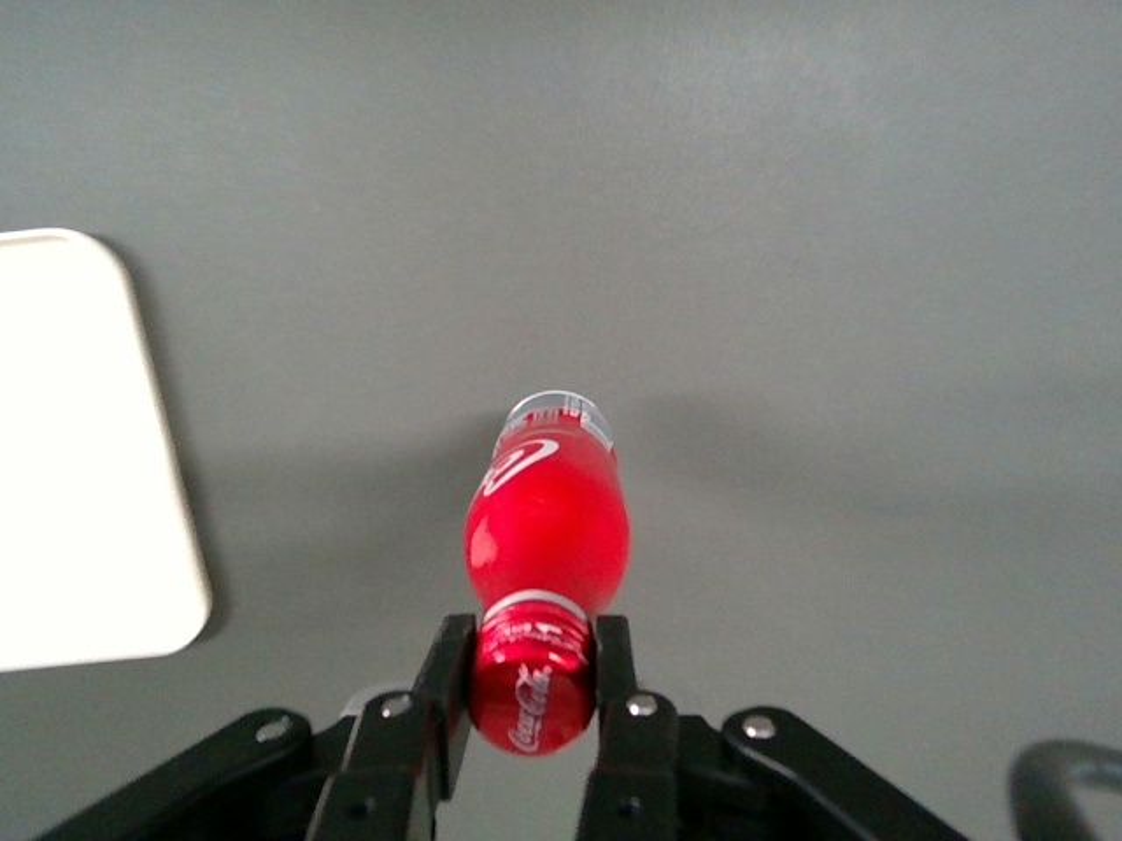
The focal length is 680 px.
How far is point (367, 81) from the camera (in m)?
0.365
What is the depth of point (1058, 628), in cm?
45.2
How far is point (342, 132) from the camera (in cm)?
37.1
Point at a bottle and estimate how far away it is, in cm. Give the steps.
Position in the image: (547, 535)
Opposite edges: (468, 572), (623, 572)
Span in the image = 623 - 468 = 155 px
Actual span ≈ 4.6 cm
Depth = focal length × actual span / span in the image = 680 × 4.6 / 155 = 20.2 cm
